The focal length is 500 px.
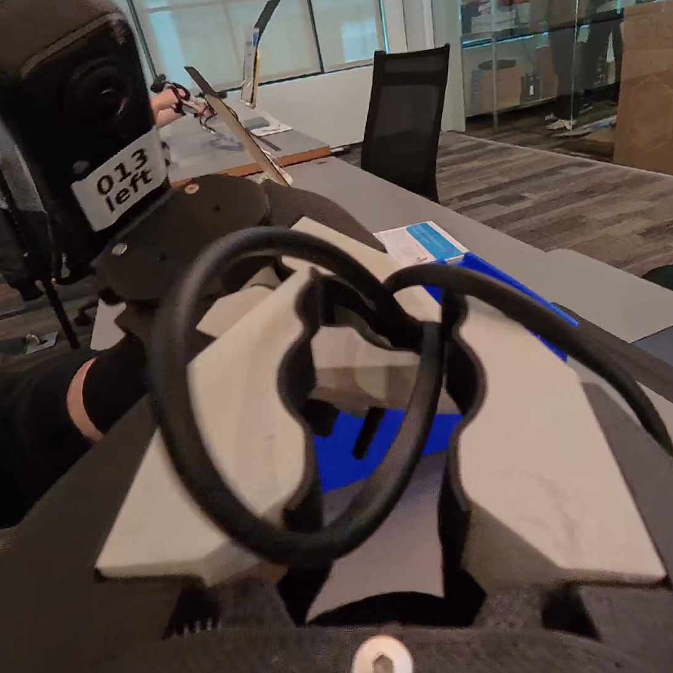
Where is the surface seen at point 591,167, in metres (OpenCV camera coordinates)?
(1.829, -1.200, 3.371)

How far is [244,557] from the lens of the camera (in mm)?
68

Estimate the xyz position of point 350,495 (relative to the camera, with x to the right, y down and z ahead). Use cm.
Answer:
(1.6, 14.4, 45.8)

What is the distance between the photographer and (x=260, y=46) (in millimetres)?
4607

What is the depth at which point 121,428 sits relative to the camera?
87mm

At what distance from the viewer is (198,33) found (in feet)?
14.737

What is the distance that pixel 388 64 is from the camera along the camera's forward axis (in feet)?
5.477

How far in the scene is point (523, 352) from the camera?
98mm

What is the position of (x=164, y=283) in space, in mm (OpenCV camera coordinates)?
(-62, -20, 191)

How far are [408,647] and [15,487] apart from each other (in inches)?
15.31

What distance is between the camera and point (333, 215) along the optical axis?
0.203m

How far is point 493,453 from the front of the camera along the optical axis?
7.7 centimetres

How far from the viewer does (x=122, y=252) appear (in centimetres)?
20.8
